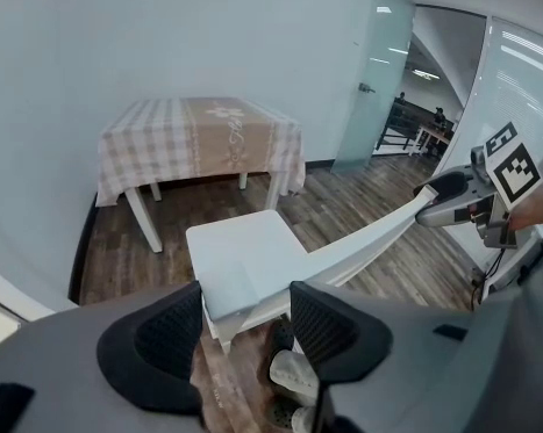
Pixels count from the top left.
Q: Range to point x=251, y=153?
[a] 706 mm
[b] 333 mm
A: a
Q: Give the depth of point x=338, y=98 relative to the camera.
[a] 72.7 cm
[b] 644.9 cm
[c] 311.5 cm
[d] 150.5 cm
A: d
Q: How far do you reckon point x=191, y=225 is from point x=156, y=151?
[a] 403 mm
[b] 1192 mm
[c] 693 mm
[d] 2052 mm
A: c
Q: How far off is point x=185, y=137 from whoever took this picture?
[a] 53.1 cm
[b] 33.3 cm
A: a
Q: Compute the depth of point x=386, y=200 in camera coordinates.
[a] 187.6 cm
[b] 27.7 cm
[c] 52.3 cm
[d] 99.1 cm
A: a
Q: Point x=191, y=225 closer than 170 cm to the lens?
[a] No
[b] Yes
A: b
